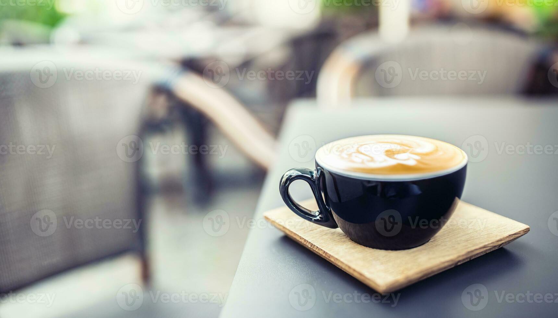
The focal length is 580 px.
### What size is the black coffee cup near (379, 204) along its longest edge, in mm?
About 124 mm.

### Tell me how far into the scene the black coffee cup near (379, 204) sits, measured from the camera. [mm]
Approximately 407 mm.

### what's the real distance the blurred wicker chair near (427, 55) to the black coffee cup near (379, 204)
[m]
Somewhere around 0.879 m.

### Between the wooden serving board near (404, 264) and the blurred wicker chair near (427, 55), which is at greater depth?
The blurred wicker chair, by depth.

